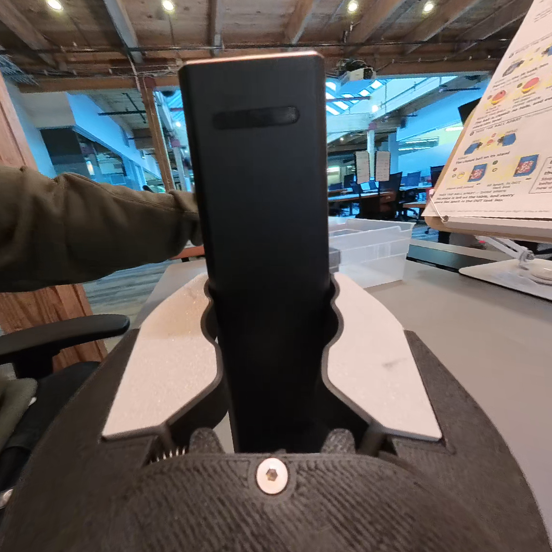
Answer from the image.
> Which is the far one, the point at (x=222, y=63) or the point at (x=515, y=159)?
the point at (x=515, y=159)
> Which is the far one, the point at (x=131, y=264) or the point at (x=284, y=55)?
the point at (x=131, y=264)
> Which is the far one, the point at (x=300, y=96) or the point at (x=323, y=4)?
the point at (x=323, y=4)
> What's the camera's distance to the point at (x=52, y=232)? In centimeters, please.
33.3 centimetres
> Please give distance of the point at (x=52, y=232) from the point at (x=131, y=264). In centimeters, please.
11.1 centimetres
